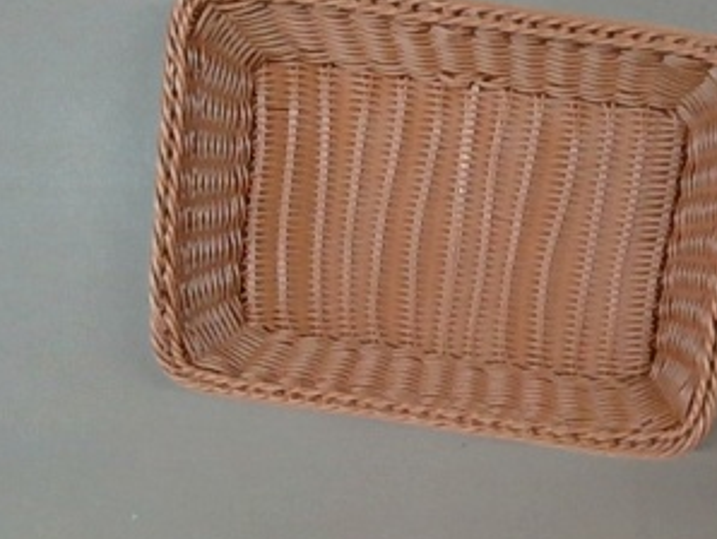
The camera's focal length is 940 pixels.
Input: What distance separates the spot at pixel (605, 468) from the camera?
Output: 59.4 cm
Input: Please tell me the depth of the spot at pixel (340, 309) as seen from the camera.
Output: 62.9 cm
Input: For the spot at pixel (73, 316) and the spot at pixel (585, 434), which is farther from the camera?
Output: the spot at pixel (73, 316)
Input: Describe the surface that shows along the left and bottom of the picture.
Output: It is a plain, smooth-looking grey surface.
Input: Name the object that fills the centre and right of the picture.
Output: A rectangular woven basket
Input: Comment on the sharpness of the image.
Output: Slightly soft and low-resolution
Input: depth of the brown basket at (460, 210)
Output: 60.7 cm
